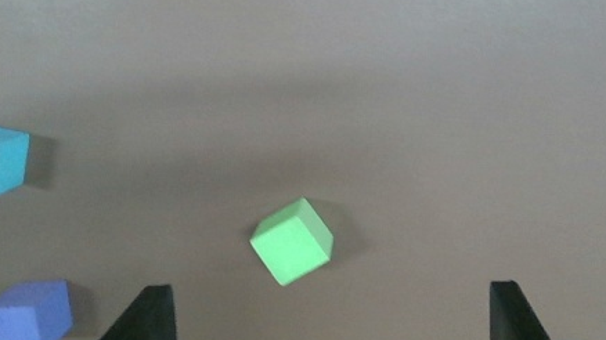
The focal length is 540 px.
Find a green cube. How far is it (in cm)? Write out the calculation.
Location: (291, 241)
Endpoints: (263, 262), (323, 222)
Span in pixels = √((323 − 263)² + (262 − 222)²) = 72 px
Actual span ≈ 7.7 cm
Depth = focal length × actual span ÷ span in pixels = 540 × 7.7 ÷ 72 = 57.8 cm
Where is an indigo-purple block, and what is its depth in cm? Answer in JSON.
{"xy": [26, 319], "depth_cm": 57.6}
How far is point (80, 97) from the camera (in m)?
0.603
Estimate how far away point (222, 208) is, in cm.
61.7
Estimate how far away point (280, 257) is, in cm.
56.0
